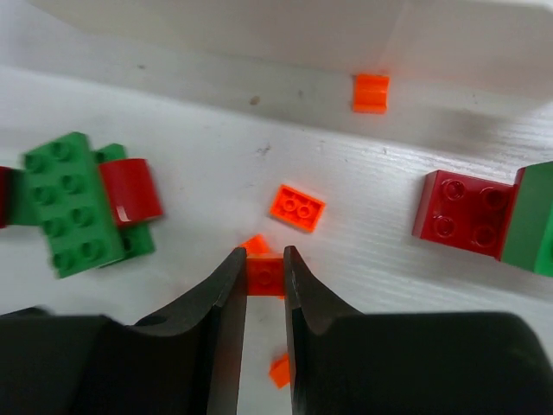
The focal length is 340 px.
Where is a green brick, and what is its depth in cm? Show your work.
Location: (62, 175)
Edges: (51, 142), (91, 268)
Size in the image = √((91 − 51)² + (268 − 142)²) = 132 px
Physical size ≈ 6.1 cm
Distance from the camera = focal length × physical size / size in the image = 340 × 6.1 / 132 = 15.7 cm
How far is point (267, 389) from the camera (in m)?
0.181
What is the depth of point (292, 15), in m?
0.121
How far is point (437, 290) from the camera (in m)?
0.166
